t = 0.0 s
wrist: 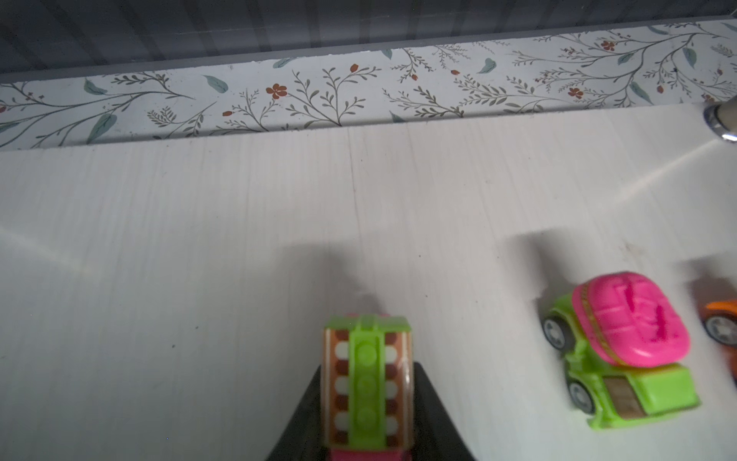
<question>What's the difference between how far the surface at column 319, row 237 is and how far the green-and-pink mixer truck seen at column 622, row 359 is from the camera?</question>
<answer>It's 3.9cm farther away.</answer>
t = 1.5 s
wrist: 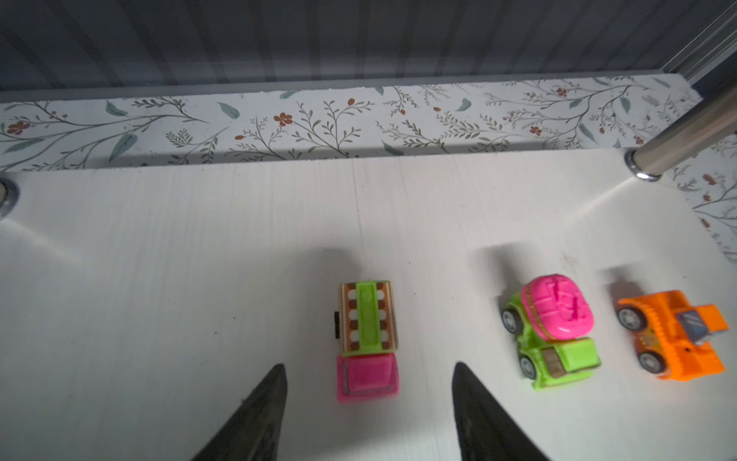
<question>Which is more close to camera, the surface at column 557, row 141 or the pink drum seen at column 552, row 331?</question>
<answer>The pink drum seen at column 552, row 331 is the nearer one.</answer>
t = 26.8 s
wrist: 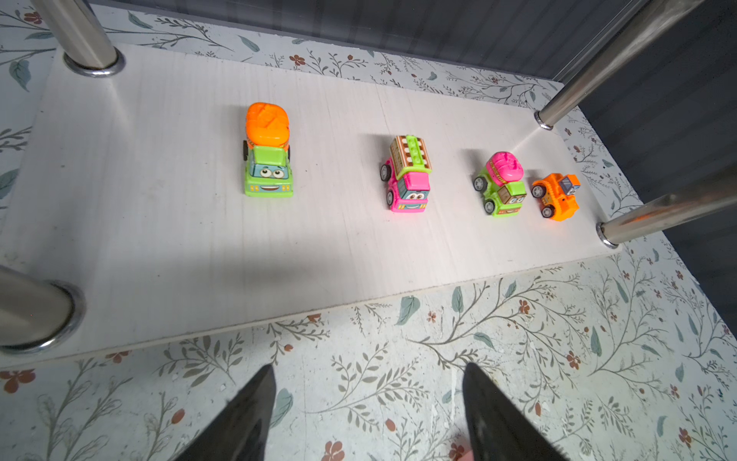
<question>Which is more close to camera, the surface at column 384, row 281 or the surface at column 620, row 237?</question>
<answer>The nearer one is the surface at column 384, row 281.</answer>
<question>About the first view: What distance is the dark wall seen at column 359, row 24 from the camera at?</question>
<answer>Its depth is about 28.6cm.</answer>
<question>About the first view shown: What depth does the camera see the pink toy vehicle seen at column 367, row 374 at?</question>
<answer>I'd say 6.9cm.</answer>
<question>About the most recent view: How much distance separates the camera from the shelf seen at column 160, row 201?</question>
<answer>The depth is 15.4cm.</answer>
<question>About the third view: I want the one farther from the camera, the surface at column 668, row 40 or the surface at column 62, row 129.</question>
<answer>The surface at column 668, row 40 lies farther out.</answer>
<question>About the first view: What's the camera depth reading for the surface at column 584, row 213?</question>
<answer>It's 13.9cm away.</answer>
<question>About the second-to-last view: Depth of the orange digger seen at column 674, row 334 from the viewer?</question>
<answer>It's roughly 14.0cm from the lens.</answer>
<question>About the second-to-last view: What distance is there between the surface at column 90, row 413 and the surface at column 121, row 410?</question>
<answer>Straight line: 1.2cm.</answer>
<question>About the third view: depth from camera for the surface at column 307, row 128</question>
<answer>Estimated at 21.2cm.</answer>
